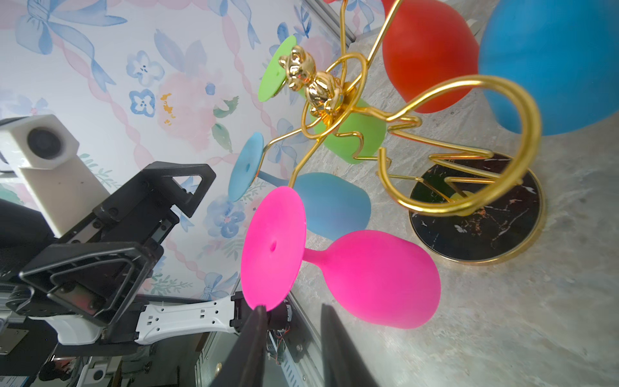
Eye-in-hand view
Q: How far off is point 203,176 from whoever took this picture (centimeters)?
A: 20.7
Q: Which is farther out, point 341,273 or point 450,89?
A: point 341,273
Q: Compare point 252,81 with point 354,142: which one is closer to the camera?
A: point 354,142
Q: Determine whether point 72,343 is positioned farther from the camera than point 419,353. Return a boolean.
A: True
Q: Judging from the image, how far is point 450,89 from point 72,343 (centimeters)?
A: 59.7
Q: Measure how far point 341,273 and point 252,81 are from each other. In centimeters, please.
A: 62.8
